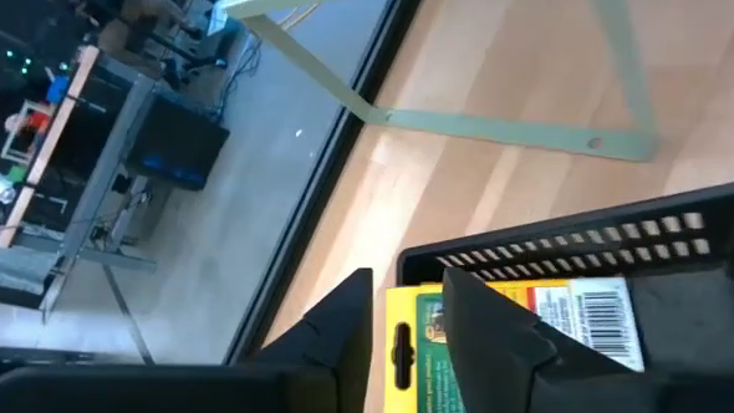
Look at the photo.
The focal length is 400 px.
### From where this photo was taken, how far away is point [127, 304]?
283.2 centimeters

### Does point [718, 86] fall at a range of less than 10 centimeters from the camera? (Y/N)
N

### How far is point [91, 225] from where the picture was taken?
245.3 centimeters

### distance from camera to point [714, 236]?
15.6 centimeters

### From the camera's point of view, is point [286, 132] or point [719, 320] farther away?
point [286, 132]

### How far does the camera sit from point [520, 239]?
18.6 centimeters

